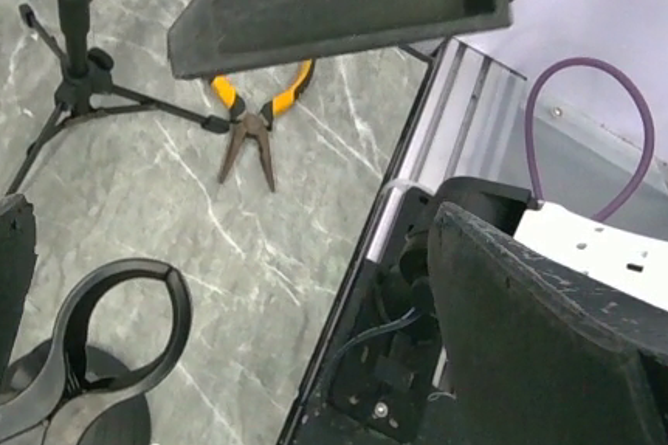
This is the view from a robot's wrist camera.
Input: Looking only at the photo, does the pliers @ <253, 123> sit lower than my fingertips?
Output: no
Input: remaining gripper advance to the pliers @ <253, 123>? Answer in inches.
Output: 11.1 in
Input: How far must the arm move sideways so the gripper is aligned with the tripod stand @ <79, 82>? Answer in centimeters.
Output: 13.4 cm to the left
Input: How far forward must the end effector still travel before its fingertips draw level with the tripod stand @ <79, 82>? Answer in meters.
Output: 0.274 m
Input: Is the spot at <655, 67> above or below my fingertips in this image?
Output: above
